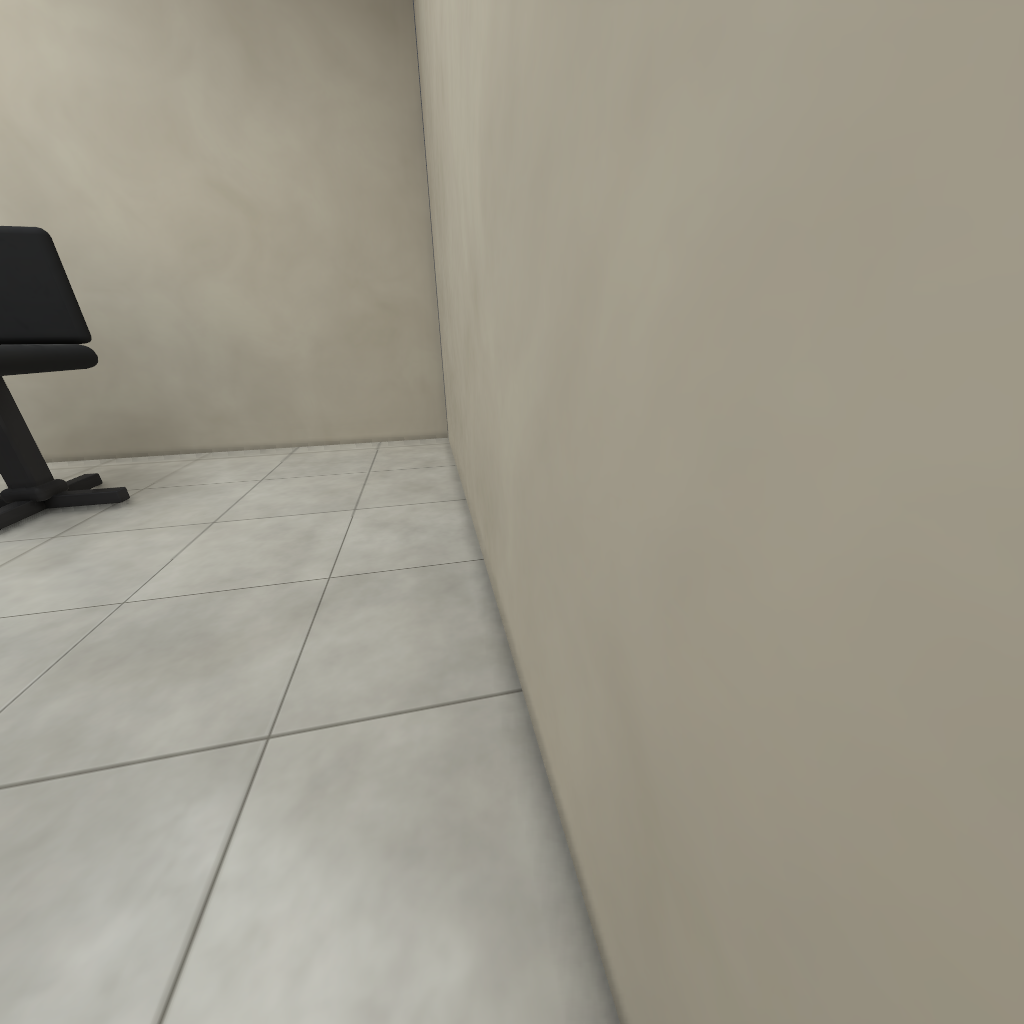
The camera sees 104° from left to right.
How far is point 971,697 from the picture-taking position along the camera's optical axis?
0.270 ft

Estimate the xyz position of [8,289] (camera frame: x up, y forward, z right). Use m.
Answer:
(0.717, 1.271, -1.622)

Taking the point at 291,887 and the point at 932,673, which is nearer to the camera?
the point at 932,673

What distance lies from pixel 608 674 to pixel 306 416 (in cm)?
220.9

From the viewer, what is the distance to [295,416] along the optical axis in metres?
2.051

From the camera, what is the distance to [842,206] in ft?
0.319

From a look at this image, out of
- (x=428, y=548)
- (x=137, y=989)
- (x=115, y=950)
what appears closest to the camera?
(x=137, y=989)

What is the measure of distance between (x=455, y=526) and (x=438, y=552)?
15.9 centimetres

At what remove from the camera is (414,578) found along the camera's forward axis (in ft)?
3.045

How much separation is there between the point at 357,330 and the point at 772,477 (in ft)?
7.248

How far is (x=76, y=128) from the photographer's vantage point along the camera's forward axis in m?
1.505

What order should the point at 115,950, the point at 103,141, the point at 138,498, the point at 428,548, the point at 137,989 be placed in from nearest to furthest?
the point at 137,989 < the point at 115,950 < the point at 428,548 < the point at 138,498 < the point at 103,141

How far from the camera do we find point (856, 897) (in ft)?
0.366

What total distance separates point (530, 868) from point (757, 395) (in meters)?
0.509

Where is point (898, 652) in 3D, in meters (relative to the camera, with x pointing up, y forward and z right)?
(-0.034, 0.095, 0.093)

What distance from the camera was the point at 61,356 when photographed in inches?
48.81

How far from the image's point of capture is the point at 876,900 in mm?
106

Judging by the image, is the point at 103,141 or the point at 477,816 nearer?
the point at 477,816

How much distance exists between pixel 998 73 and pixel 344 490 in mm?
1586

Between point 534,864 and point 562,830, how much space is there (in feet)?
0.151

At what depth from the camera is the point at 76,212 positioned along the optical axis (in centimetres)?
159.3

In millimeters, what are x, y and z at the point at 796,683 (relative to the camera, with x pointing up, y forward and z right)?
(-54, 124, 89)

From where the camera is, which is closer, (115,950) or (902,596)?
(902,596)
